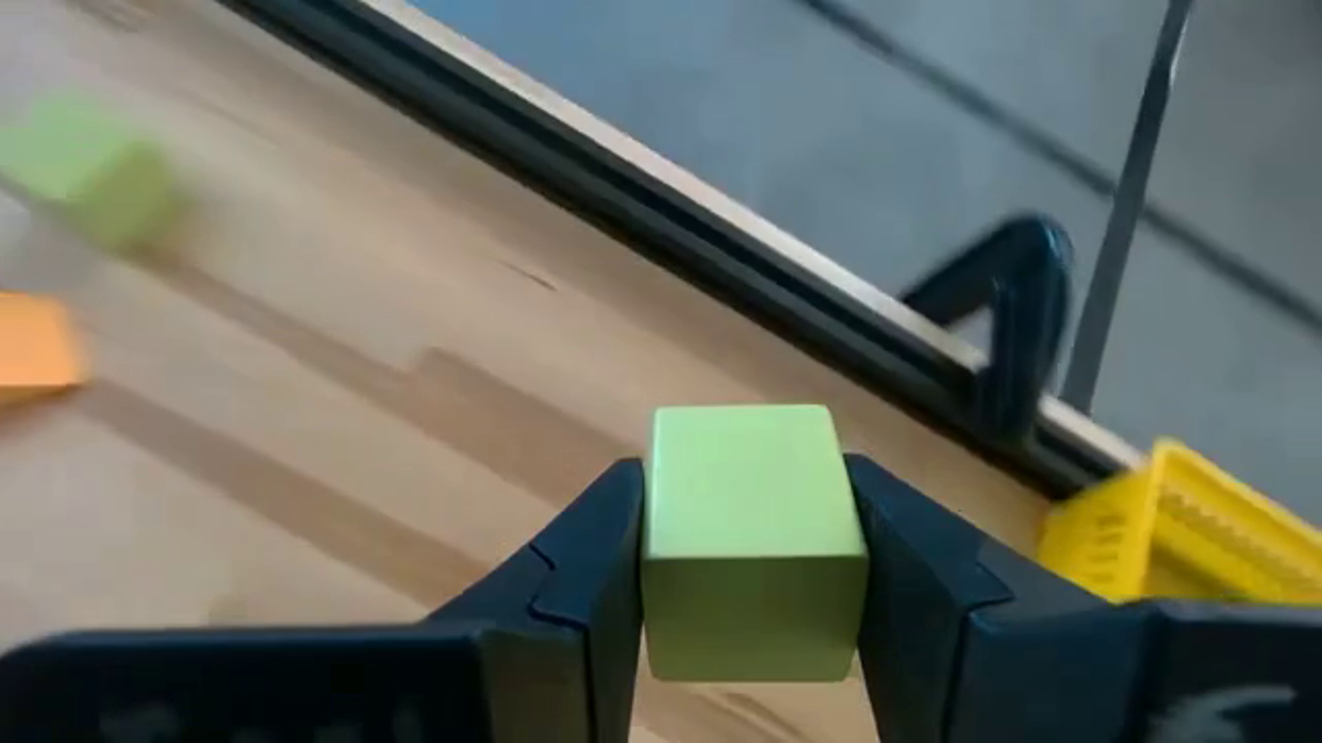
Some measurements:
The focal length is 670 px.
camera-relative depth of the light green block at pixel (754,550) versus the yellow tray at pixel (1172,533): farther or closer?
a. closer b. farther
a. closer
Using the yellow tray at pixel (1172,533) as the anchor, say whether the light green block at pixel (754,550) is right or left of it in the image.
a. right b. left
b. left
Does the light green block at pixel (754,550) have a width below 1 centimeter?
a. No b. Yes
a. No
